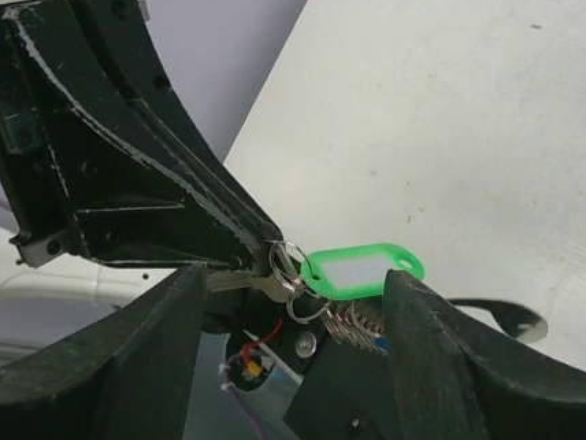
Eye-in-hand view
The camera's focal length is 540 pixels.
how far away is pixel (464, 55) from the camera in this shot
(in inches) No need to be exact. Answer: 23 inches
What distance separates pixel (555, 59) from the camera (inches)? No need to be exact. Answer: 21 inches
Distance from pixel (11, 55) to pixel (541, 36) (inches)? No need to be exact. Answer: 20 inches
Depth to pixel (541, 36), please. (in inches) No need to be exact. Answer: 21 inches
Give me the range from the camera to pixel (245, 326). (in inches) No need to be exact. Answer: 25 inches
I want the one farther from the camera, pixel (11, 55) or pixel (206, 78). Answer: Pixel (206, 78)
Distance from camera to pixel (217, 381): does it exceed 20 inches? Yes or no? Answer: Yes
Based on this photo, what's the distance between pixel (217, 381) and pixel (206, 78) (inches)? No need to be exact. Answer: 18 inches
